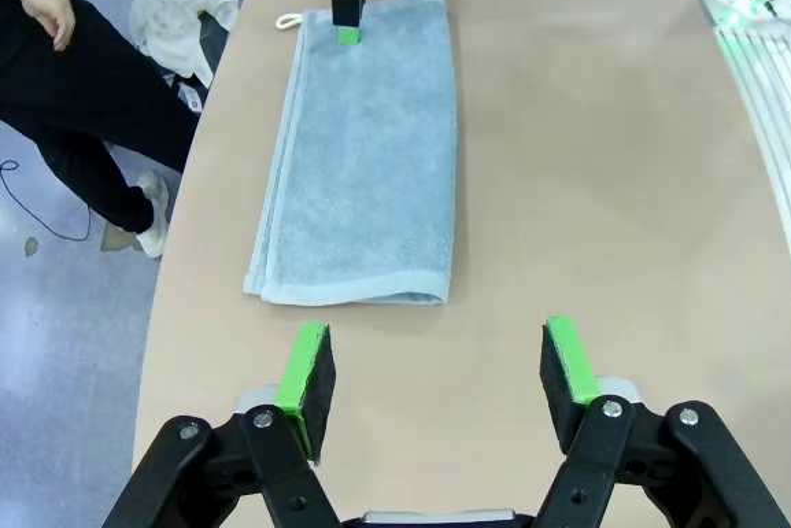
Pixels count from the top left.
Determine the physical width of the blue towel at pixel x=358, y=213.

176 mm

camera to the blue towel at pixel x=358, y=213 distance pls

431 mm

